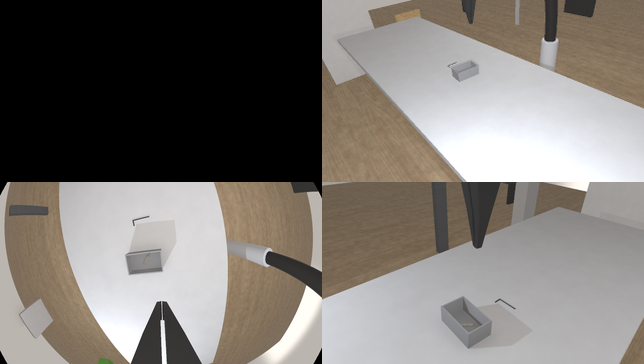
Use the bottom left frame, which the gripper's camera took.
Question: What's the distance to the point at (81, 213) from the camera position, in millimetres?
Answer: It's 288 mm away.

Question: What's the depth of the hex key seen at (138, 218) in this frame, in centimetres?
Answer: It's about 30.4 cm away.

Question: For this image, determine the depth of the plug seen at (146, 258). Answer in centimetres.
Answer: The plug seen at (146, 258) sits about 33.6 cm away.

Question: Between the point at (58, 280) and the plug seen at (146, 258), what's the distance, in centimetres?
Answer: Around 157.8 cm, point to point.

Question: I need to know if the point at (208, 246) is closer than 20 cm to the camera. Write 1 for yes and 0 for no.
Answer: 0

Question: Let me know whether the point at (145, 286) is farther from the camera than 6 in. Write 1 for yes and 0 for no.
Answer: 1

